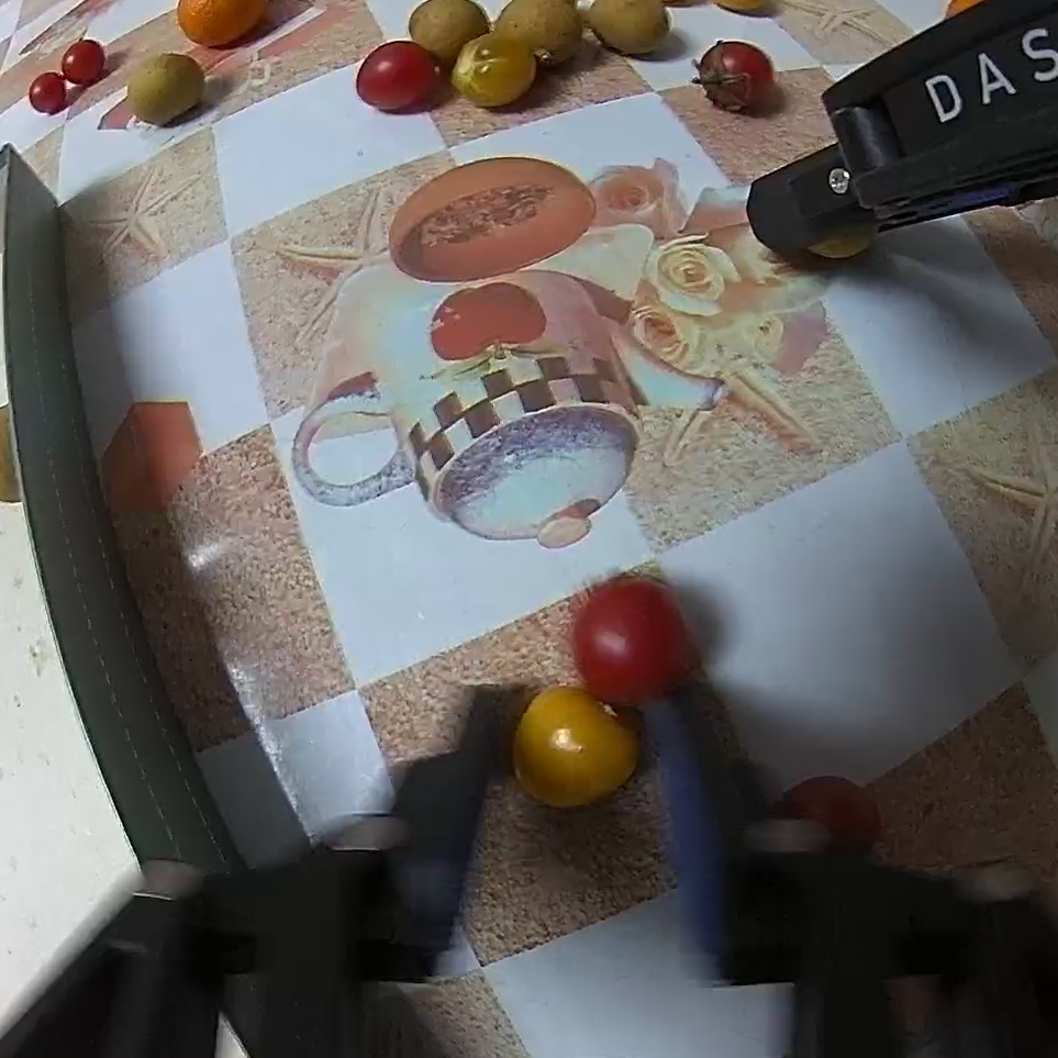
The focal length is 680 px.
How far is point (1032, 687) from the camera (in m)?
0.127
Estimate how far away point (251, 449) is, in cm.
14.0
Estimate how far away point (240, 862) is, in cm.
11.5
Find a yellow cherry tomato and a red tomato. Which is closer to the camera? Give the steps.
Yellow cherry tomato: pixel (575, 750), depth ≈ 10.9 cm
Red tomato: pixel (398, 76), depth ≈ 15.6 cm
Comparison: 10.9 < 15.6
Answer: yellow cherry tomato
